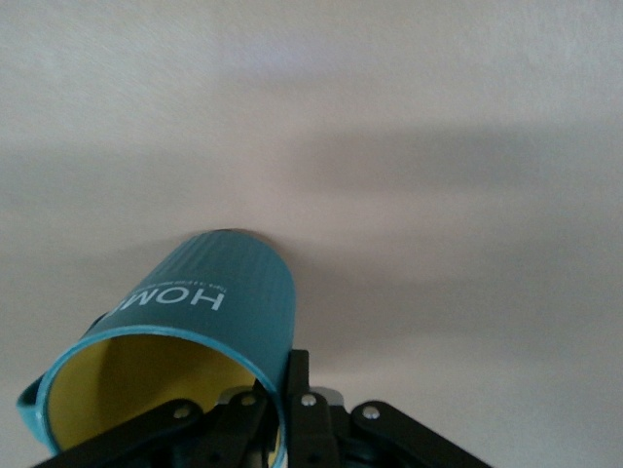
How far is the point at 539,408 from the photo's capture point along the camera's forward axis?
0.25 metres

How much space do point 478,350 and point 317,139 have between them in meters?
0.16

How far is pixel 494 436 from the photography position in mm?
257

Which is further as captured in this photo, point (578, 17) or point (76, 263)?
point (76, 263)

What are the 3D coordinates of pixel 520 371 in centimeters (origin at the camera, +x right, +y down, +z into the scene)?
(13.2, 8.7, 23.8)

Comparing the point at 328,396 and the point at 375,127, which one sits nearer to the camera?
the point at 328,396

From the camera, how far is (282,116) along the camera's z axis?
0.18 meters

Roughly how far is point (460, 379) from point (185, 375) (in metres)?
0.17

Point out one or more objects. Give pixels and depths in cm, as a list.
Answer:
- cup [209, 302]: 12.8 cm

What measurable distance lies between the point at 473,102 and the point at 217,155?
12.9 cm

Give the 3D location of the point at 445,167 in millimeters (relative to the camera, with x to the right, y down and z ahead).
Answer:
(67, -35, 193)

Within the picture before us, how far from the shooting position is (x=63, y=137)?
0.608 ft

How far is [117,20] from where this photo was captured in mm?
168

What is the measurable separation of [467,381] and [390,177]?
14.4 centimetres

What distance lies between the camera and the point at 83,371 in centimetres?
13.4

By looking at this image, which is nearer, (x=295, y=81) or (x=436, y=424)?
(x=295, y=81)

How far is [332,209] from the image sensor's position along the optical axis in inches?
7.86

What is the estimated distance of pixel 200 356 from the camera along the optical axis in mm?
204
